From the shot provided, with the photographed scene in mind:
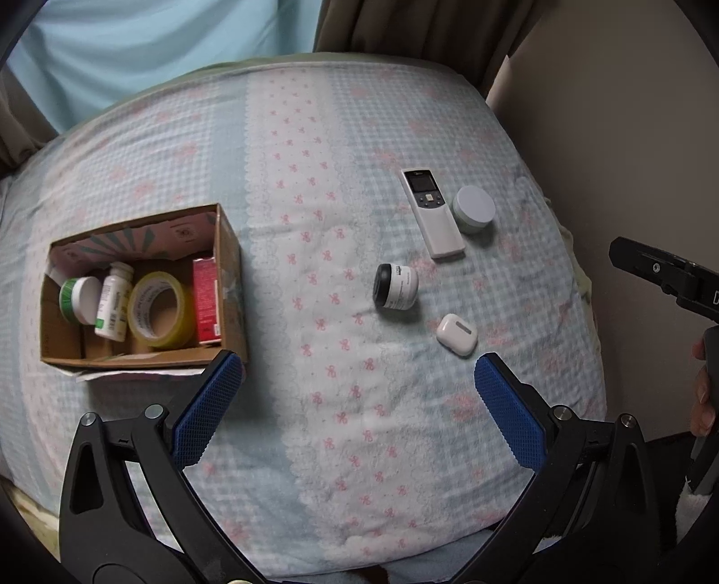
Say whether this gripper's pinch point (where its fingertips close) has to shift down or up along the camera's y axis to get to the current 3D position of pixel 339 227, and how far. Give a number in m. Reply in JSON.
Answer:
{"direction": "up", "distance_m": 0.103}

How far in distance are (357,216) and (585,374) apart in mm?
489

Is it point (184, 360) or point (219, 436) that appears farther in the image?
point (219, 436)

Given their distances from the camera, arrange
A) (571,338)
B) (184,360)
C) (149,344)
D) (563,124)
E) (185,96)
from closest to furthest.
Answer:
(184,360)
(149,344)
(571,338)
(185,96)
(563,124)

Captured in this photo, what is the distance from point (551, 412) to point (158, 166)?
0.574 m

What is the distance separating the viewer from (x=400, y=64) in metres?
0.536

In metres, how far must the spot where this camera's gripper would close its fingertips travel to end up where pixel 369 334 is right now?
0.217

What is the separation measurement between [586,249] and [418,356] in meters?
0.576

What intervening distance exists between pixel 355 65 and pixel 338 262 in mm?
497

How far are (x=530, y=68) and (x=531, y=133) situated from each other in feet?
0.690

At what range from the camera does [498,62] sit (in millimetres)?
567

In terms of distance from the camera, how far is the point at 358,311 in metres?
0.352

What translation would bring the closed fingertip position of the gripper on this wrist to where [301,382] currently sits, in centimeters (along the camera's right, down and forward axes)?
(-6.9, 9.3, 18.0)

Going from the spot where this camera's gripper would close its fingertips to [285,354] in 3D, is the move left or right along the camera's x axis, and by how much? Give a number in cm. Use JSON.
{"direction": "left", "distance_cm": 9.0}

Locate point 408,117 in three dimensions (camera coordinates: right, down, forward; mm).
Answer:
(100, -315, 479)

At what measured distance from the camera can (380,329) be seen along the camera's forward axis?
1.140 ft

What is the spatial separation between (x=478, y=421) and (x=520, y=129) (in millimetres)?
805

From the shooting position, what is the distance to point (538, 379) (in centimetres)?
33.8

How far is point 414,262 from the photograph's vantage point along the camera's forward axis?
38.3 centimetres

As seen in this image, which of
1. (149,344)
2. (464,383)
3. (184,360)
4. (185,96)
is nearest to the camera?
(184,360)

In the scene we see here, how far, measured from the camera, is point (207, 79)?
0.447 m

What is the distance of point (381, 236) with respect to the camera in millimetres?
386

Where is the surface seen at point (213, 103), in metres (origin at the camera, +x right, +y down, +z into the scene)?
(-0.304, -0.363, 0.435)

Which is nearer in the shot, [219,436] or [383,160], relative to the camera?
[219,436]

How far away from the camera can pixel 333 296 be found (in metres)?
0.355

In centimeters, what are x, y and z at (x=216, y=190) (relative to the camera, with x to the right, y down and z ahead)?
(-22.0, -13.2, 37.3)

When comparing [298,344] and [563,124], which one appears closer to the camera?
[298,344]
